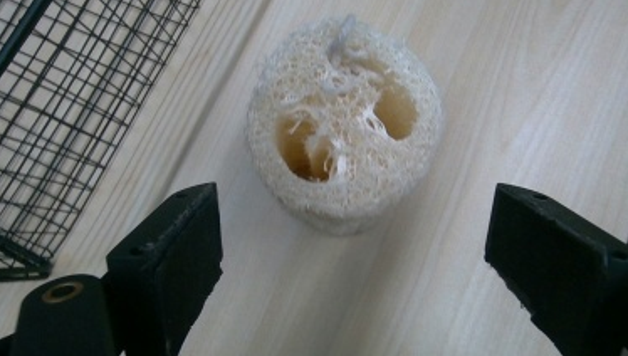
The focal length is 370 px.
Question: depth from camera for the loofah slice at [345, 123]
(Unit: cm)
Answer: The distance from the camera to the loofah slice at [345, 123] is 11.3 centimetres.

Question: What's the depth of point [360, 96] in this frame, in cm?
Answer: Along the camera's viewing axis, point [360, 96] is 11.3 centimetres out.

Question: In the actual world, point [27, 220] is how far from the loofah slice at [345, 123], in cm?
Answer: The segment joining point [27, 220] and the loofah slice at [345, 123] has a length of 19.0 centimetres.

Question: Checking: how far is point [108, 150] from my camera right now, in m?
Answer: The camera is separated from point [108, 150] by 0.203 metres.

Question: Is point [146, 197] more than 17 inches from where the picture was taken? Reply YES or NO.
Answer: NO

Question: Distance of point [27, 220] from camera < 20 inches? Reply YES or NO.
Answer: YES

